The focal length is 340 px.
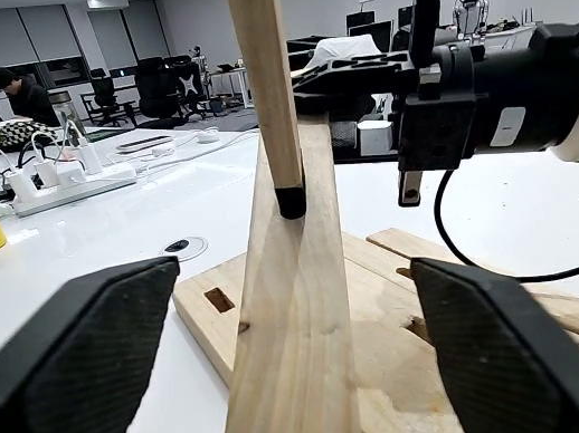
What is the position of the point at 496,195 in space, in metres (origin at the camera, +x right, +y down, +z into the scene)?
(0.242, -0.023, 0.400)

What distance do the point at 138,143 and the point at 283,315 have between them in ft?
3.676

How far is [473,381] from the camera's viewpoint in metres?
0.064

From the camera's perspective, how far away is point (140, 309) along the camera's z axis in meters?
0.077

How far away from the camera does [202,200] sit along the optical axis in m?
0.550

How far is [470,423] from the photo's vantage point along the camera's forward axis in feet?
0.213

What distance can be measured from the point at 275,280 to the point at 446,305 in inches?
1.81

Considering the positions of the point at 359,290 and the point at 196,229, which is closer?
the point at 359,290

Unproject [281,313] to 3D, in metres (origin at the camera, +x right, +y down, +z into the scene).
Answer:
(-0.002, 0.027, 0.092)

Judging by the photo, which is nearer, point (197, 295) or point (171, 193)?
point (197, 295)

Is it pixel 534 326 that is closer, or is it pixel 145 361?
pixel 534 326

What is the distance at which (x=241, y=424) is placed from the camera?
76 millimetres

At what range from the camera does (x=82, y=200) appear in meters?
0.667

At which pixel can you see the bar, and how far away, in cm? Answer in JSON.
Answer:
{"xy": [293, 343], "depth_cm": 8.9}

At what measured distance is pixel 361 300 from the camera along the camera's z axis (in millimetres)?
241

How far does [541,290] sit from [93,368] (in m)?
0.287

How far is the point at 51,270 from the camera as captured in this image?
410 mm

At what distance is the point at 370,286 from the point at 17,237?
0.571m
